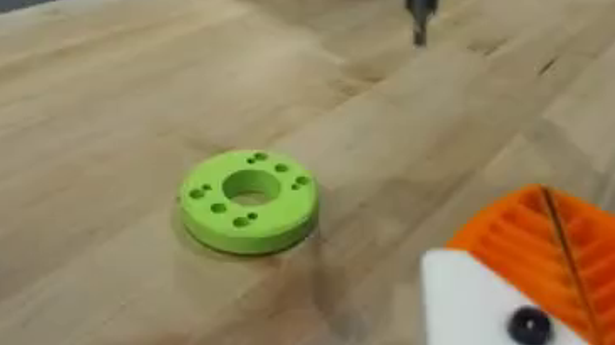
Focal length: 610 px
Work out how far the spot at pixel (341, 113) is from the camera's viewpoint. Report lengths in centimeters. 52.8 centimeters.
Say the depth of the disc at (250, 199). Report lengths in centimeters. 42.7 centimeters.
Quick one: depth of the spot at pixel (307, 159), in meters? 0.474 meters.
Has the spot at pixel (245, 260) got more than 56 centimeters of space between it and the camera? No.
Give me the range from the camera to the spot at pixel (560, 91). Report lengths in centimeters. 59.4 centimeters.
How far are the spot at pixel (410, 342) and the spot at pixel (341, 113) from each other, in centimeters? 24.0 centimeters.
